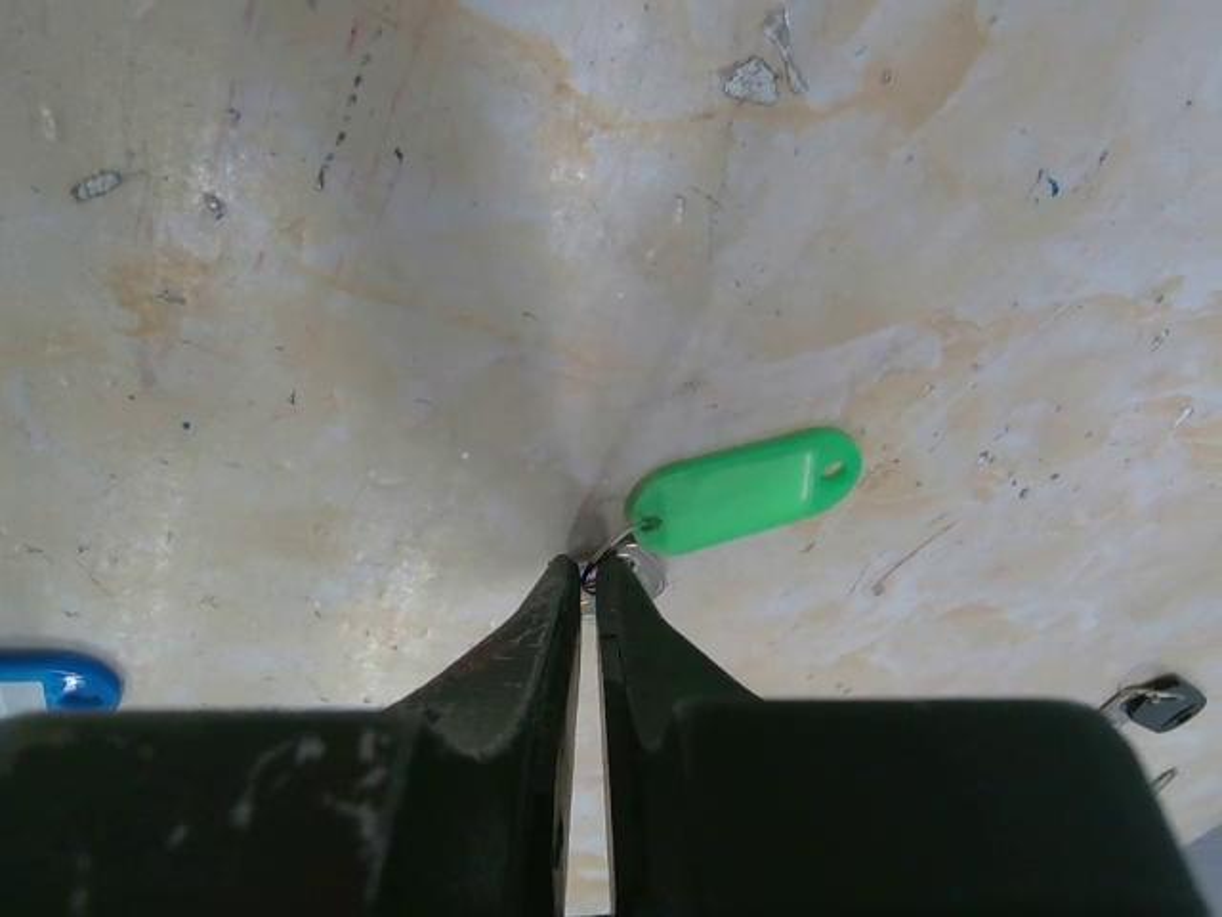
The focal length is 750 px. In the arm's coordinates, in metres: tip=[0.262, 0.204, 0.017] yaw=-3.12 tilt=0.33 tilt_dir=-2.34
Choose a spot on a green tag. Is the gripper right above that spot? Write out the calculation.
Green tag: pixel (707, 501)
Going straight down, the gripper lands at: (586, 549)
Error right in the picture: about 0.023 m
Error up in the picture: about 0.011 m
Picture right, in the arm's axes = (cos(yaw), sin(yaw)) = (cos(-3.12), sin(-3.12)) = (-1.000, -0.022)
Picture up, in the arm's axes = (-sin(yaw), cos(yaw)) = (0.022, -1.000)
Move = error right * picture right + error up * picture up = 0.023 * (-1.000, -0.022) + 0.011 * (0.022, -1.000) = (-0.023, -0.012) m
New position = tip + move = (0.262, 0.204) + (-0.023, -0.012) = (0.239, 0.192) m
Length of the move = sqrt((-0.023)^2 + (-0.012)^2) = 0.026 m
Lined up (within 0.02 m)? 0.026 >= 0.02, so no
